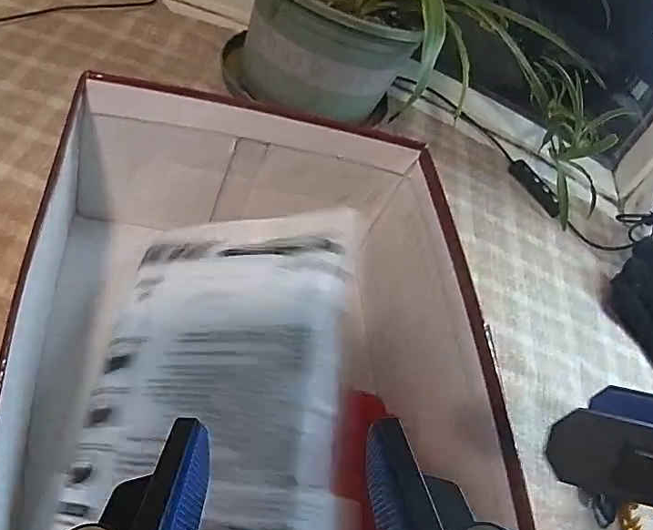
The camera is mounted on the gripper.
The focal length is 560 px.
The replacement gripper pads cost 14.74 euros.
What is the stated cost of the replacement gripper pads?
The replacement gripper pads cost 14.74 euros.

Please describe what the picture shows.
A gripper with black and blue fingers is positioned over an open box with a dark red rim, which holds a blurred printed item and something red, while a green-leaved plant stands on the checked surface behind it.

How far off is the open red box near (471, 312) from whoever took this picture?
about 0.237 meters

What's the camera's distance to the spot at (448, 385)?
about 0.240 meters

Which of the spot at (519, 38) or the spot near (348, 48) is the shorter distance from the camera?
the spot near (348, 48)

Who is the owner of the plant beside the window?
The photo does not show who owns the plant.

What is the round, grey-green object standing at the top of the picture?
A plant pot

